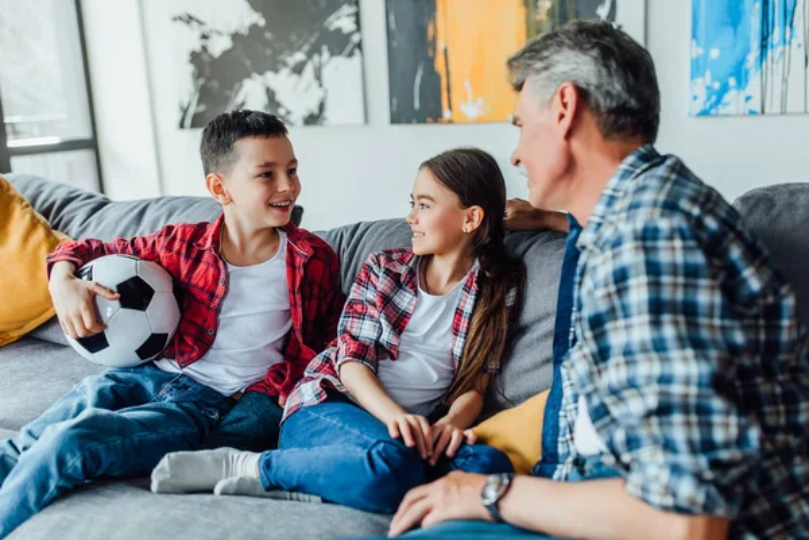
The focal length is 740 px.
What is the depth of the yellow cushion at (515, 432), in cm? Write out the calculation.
Endpoints: (527, 399), (526, 474)
True span: about 14.7 cm
Apparent span = sqrt((527 - 526)^2 + (474 - 399)^2) = 75 px
Depth = focal length * true span / apparent span = 740 * 14.7 / 75 = 145.0 cm
